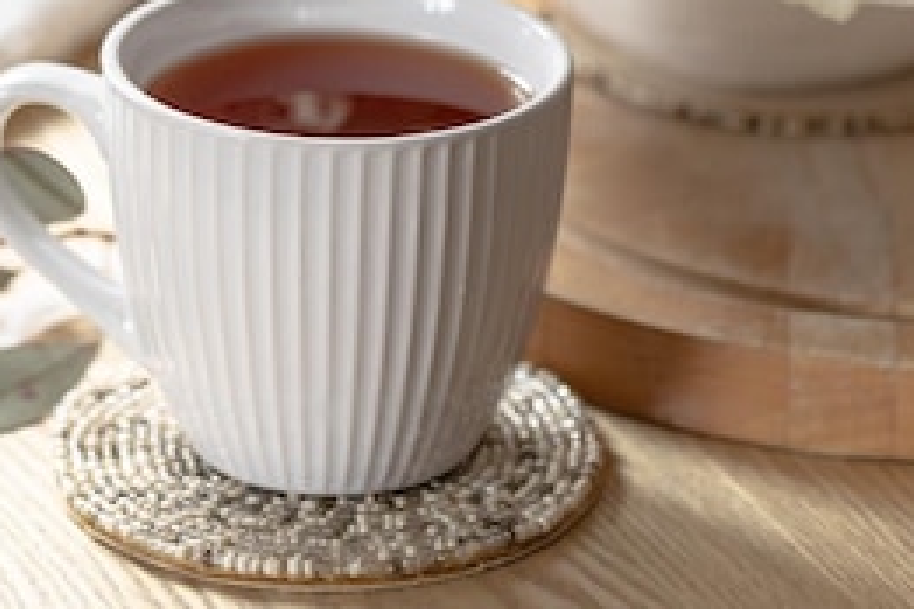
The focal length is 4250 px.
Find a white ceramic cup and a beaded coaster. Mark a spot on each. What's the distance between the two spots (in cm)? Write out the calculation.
White ceramic cup: pixel (309, 229), depth: about 79.2 cm
Beaded coaster: pixel (323, 533), depth: about 81.4 cm
Offset in the image plane: about 6.0 cm
Depth offset = 81.4 - 79.2 = 2.2 cm
Distance = sqrt(offset in the image plane^2 + depth offset^2) = sqrt(6.0^2 + 2.2^2) = 6.4 cm
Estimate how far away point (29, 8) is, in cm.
103.3
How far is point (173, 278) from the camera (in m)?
0.807
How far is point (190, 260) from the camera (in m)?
0.802
